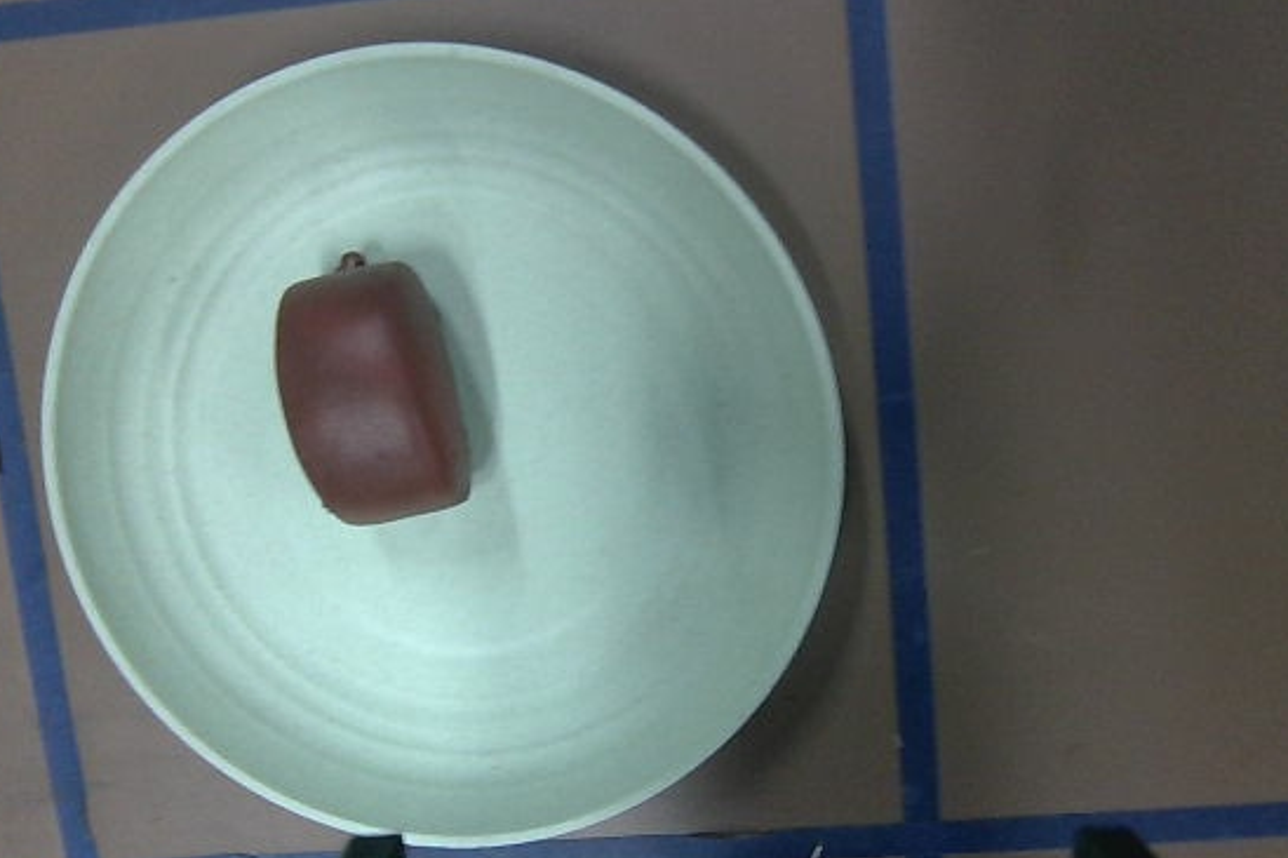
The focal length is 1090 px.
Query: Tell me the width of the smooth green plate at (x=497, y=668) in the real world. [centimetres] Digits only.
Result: 19.9
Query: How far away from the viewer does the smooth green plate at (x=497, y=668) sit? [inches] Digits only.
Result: 11.7
